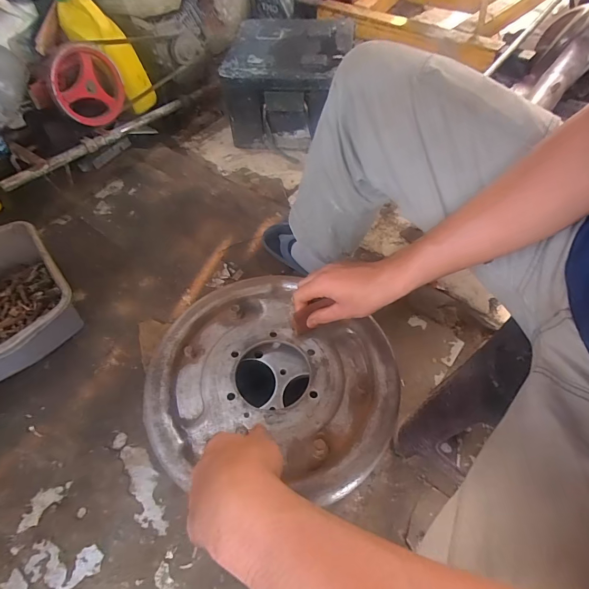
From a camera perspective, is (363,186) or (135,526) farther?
(135,526)

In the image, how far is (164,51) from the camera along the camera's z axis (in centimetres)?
107.7

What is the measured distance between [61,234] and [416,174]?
934mm

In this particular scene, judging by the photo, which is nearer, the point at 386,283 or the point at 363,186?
the point at 386,283

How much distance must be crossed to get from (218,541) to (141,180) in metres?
1.07

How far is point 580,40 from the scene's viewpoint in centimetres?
100.1

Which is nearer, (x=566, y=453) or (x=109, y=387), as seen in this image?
(x=566, y=453)

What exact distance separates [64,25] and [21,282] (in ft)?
2.15

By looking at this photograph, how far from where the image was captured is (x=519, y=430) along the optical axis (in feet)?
0.98

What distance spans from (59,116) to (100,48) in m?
0.20

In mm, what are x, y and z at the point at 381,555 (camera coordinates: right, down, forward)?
(39, 118, 166)

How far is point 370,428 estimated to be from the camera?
0.40m

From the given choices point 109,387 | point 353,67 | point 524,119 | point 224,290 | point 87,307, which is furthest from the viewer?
point 87,307

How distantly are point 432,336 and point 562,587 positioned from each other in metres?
0.60

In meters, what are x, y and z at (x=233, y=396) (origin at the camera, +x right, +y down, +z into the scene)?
(-0.073, 0.122, 0.436)

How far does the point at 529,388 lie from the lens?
0.33 metres

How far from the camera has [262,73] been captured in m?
1.00

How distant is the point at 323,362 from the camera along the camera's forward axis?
18.23 inches

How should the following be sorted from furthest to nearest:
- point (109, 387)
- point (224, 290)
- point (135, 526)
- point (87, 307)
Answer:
point (87, 307) > point (109, 387) > point (135, 526) > point (224, 290)

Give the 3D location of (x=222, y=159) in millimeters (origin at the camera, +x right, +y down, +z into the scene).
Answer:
(-228, -426, 1156)

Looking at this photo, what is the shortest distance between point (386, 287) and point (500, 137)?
0.629 ft

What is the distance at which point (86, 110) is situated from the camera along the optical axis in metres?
0.95

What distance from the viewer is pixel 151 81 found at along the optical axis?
1.08 m
